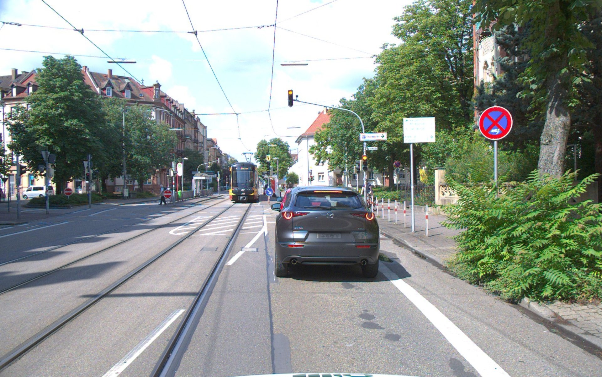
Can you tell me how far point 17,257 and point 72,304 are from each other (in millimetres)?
5995

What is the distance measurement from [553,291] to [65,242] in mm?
13376

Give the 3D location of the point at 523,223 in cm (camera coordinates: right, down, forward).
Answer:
(335, 56, 779)

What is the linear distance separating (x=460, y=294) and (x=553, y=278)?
133 cm

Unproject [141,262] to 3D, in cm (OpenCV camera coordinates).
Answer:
(-339, 151, 1043)

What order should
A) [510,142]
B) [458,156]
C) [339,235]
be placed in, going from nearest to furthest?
[339,235], [510,142], [458,156]

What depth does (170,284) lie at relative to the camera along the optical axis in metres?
7.99

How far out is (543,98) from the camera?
26.9ft

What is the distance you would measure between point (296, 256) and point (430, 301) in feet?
7.24

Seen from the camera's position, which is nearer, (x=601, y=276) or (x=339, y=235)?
(x=601, y=276)

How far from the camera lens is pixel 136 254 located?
38.6ft

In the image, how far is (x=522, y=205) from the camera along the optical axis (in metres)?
7.45

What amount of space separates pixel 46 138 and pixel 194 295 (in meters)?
44.9

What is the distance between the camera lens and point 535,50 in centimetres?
820

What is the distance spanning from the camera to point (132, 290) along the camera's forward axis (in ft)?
24.9

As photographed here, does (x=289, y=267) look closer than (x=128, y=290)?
No

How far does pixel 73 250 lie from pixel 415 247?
29.0 ft

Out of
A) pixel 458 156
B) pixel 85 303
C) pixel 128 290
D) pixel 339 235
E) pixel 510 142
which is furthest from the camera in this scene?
pixel 458 156

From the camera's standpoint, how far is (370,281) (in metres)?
8.39

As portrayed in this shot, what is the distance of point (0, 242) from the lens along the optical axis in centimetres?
1636

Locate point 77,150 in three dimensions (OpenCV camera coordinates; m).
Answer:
(-21.30, -3.11, 47.26)

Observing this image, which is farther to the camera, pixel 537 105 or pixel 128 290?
pixel 537 105

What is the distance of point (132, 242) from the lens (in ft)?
46.5
